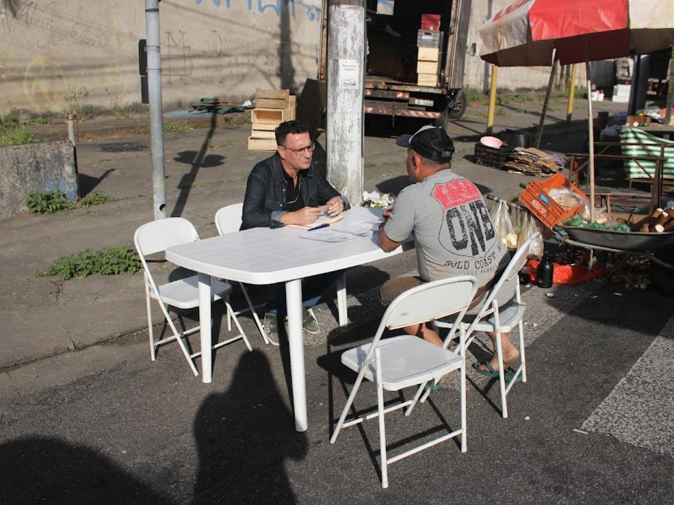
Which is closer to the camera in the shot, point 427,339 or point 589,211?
point 427,339

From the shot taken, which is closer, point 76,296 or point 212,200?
point 76,296

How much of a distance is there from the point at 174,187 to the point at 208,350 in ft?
17.2

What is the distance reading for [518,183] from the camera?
9.94 metres

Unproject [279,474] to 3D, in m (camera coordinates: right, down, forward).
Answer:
(-0.28, 1.07, 3.15)

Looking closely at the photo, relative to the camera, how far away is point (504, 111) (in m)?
19.9

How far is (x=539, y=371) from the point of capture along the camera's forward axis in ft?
13.8

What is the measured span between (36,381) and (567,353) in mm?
3463

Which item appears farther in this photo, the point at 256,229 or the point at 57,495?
the point at 256,229

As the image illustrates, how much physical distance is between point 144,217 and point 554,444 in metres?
5.33

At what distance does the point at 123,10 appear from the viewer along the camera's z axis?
1345 cm

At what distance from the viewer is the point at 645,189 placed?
1009 cm

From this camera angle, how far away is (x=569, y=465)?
3223mm

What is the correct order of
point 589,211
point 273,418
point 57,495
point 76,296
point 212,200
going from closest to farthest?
point 57,495 → point 273,418 → point 76,296 → point 589,211 → point 212,200

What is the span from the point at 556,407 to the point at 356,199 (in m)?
3.87

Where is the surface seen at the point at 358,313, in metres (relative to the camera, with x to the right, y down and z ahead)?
(0.17, 0.48, 5.18)

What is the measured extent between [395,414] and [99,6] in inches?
479

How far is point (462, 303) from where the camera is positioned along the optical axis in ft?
10.6

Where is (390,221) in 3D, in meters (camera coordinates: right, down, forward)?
(0.29, -0.17, 3.58)

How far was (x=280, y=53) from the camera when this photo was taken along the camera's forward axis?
16748 millimetres

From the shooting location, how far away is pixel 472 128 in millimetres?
16068

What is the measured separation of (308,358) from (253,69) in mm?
13048

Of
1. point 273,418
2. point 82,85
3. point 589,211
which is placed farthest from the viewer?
point 82,85
